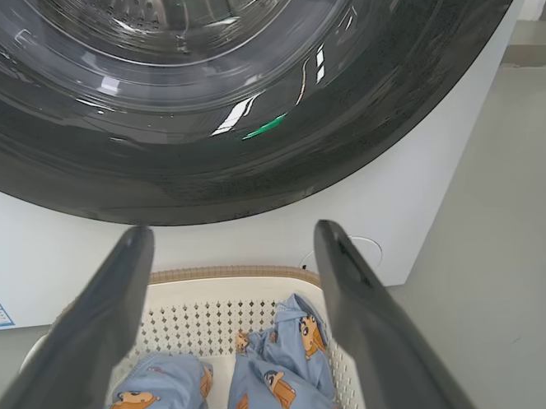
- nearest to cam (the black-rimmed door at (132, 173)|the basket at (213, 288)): the black-rimmed door
